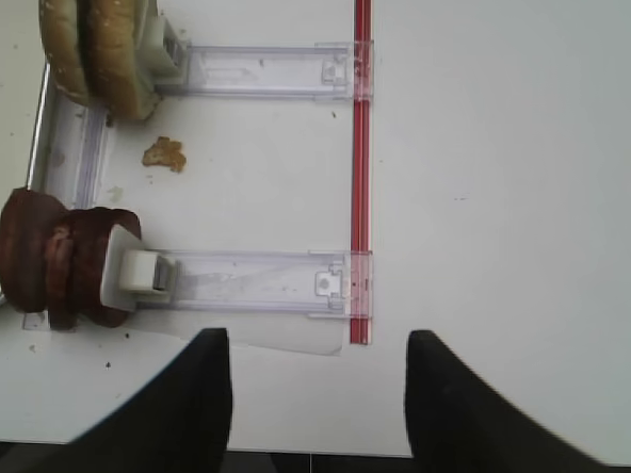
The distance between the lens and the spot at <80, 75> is 25.7 cm.
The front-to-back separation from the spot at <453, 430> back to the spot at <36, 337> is 21.1 cm.
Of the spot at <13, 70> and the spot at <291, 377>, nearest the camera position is the spot at <291, 377>.
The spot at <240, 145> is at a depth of 31.6 cm.
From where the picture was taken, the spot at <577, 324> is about 28.7 cm away.
